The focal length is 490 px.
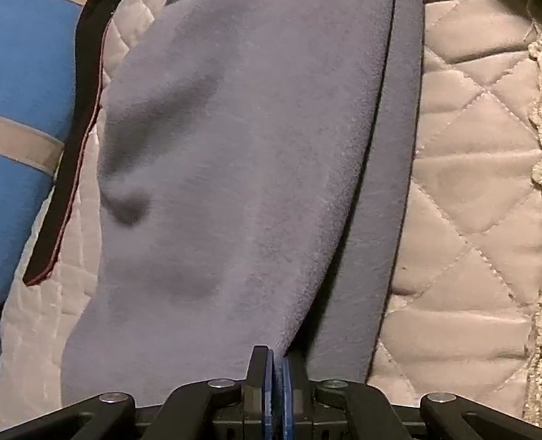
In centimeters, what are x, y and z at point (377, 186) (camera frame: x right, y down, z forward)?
(4.0, -1.3, 18.2)

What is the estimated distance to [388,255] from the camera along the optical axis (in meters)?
0.171

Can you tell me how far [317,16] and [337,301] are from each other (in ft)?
0.479

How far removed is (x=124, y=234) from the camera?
0.917ft

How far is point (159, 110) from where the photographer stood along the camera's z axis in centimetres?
28.3

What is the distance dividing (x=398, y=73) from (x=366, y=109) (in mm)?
23

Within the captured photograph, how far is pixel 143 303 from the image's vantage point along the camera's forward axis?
237 millimetres

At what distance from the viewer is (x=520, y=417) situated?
13.1 centimetres

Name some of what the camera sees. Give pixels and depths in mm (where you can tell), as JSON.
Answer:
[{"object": "quilted bed cover", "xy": [488, 147], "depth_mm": 169}, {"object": "grey sweatpants", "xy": [250, 120]}]

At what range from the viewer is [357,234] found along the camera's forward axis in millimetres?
179

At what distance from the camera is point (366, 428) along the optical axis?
83 mm

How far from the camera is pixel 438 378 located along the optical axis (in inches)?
5.87

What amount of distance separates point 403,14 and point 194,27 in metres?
0.146

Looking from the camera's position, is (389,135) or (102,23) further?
(102,23)

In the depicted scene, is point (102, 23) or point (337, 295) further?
point (102, 23)

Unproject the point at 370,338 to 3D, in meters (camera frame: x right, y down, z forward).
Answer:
(0.034, 0.040, 0.163)

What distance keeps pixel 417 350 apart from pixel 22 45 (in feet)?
1.911

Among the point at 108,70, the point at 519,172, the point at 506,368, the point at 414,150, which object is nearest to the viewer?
the point at 506,368
